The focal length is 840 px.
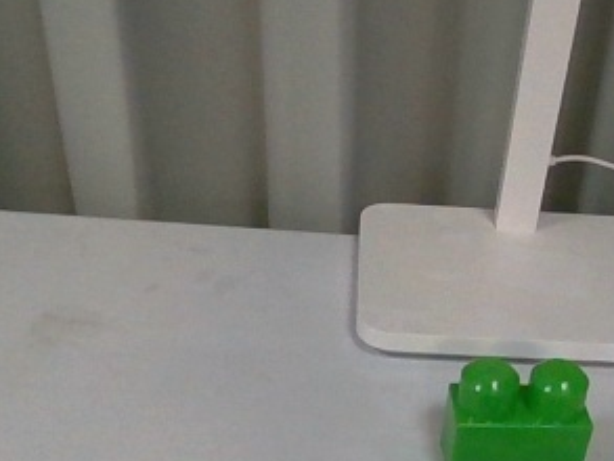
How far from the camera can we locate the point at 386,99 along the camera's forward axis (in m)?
0.65

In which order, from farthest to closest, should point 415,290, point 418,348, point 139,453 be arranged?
point 415,290, point 418,348, point 139,453

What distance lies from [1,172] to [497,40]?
16.17 inches

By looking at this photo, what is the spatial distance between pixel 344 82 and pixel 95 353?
10.42 inches

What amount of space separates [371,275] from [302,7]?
0.20 m

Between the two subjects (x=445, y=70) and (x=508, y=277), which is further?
(x=445, y=70)

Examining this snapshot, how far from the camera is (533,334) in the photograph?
47.5 cm

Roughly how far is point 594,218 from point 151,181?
0.34 meters

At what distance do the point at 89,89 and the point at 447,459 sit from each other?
15.70 inches

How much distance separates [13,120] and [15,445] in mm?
347

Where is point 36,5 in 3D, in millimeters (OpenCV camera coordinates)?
(-191, -158, 644)

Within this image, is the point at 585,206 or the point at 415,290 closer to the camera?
the point at 415,290

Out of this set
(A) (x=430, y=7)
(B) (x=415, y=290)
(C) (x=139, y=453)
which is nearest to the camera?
(C) (x=139, y=453)

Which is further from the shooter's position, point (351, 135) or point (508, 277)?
point (351, 135)

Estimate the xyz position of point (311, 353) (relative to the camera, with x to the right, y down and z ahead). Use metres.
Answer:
(0.003, 0.072, 0.490)

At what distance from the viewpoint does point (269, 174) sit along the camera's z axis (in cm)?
66.9

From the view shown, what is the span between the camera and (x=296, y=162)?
654mm

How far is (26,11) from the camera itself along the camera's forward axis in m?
0.65

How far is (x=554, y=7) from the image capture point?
0.52 m

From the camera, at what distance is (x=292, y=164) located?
2.152ft

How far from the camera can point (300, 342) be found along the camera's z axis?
0.50m

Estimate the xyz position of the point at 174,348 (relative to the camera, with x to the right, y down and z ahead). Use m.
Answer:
(-0.077, 0.070, 0.494)

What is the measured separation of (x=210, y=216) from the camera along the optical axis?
0.70 m
